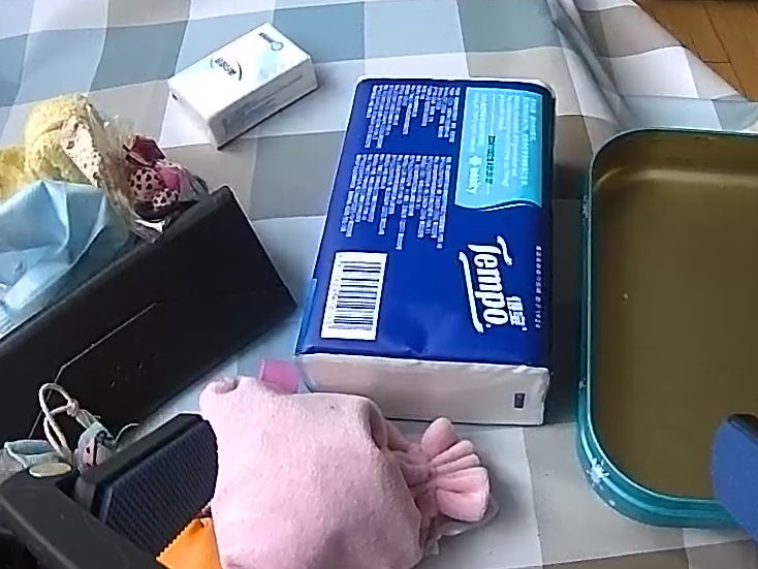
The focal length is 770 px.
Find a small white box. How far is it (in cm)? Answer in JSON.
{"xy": [244, 82], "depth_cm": 42.6}
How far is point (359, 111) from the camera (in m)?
0.366
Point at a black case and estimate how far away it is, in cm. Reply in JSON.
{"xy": [123, 324], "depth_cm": 31.3}
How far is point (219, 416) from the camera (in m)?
0.268
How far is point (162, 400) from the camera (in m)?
0.329
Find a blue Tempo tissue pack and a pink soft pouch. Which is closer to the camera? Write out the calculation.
Blue Tempo tissue pack: at (443, 231), depth ≈ 31.7 cm
Pink soft pouch: at (309, 510), depth ≈ 24.7 cm
Comparison: 24.7 < 31.7
Answer: pink soft pouch
